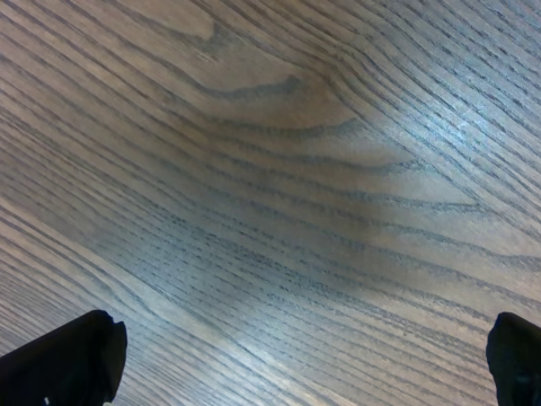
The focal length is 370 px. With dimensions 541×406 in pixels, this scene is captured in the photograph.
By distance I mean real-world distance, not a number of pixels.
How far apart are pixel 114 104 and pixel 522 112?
0.17m

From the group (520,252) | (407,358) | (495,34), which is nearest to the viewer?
(495,34)

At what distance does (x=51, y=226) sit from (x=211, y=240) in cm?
8.0

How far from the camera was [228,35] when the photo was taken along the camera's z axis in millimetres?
148

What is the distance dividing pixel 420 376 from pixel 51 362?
0.548ft

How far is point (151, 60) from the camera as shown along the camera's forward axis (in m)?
0.15

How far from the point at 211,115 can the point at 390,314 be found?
0.405ft

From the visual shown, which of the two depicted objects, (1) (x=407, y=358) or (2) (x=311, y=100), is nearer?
(2) (x=311, y=100)

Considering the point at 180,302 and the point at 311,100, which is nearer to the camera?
the point at 311,100

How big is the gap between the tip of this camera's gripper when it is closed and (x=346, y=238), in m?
0.08

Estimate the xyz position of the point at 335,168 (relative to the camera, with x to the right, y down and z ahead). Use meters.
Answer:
(0.028, -0.015, 0.156)

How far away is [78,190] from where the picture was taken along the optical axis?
0.580ft

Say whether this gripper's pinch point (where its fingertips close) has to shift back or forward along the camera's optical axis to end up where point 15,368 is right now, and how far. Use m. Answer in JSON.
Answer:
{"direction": "back", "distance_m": 0.024}

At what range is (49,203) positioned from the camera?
0.593ft

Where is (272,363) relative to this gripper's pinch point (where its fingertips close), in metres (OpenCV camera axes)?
(-0.004, 0.049, 0.094)

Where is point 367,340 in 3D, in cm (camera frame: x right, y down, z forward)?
(4.8, 6.8, 17.8)

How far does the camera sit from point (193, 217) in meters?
0.17

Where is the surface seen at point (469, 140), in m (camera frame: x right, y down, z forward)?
(0.082, -0.026, 0.145)

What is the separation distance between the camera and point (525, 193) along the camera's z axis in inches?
5.81

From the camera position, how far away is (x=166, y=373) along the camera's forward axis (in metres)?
0.20

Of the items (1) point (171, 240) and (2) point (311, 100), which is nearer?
(2) point (311, 100)

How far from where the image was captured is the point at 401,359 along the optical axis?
0.584ft

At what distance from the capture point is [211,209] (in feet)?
0.56

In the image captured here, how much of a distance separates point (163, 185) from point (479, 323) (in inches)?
6.35

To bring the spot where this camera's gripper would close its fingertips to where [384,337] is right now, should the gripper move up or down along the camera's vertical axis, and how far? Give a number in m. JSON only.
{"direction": "down", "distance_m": 0.032}

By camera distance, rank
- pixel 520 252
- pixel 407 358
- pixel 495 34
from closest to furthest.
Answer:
pixel 495 34 < pixel 520 252 < pixel 407 358

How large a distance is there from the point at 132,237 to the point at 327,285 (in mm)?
96
